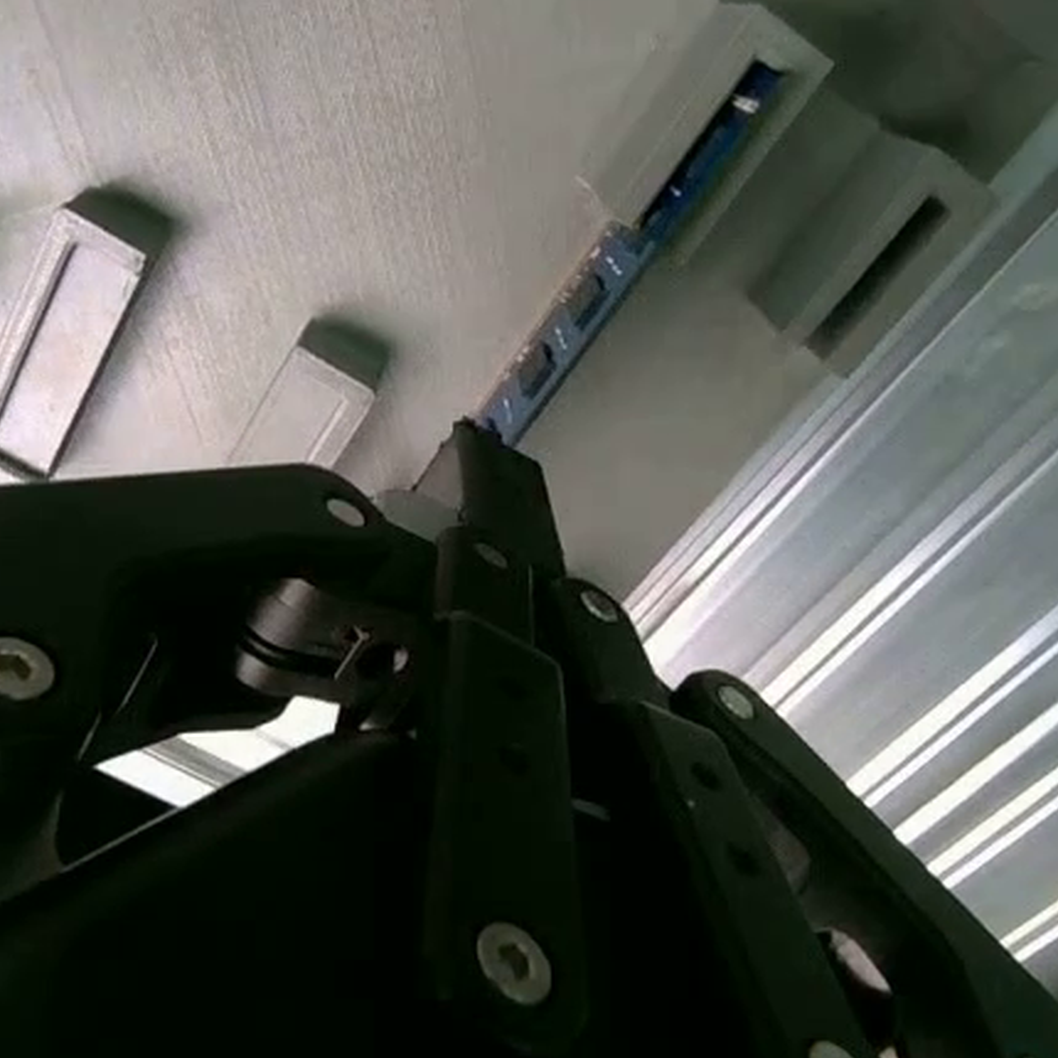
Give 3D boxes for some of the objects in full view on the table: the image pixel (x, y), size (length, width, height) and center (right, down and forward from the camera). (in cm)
1. gray rectangular block: [670, 104]; [3.4, 1.7, 2.8]; [2.6, -6.5, 16.3] cm
2. gray rectangular block: [872, 249]; [3.4, 1.7, 2.8]; [5.4, -4.9, 17.5] cm

